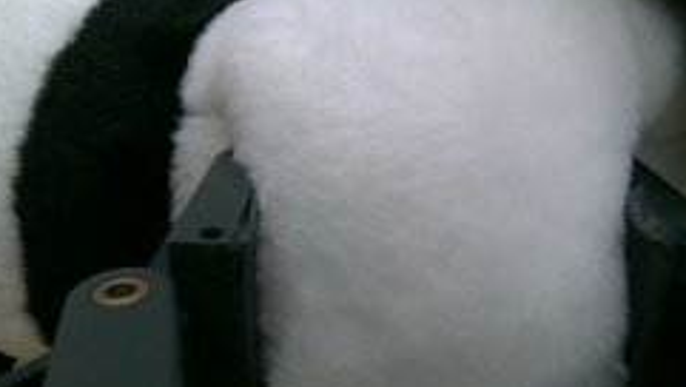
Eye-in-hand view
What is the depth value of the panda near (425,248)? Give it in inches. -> 3.0 inches
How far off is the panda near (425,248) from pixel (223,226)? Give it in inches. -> 1.0 inches
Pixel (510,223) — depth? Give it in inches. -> 3.0 inches
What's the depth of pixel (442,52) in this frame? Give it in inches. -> 3.1 inches
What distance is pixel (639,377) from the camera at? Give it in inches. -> 3.0 inches
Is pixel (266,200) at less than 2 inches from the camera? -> no
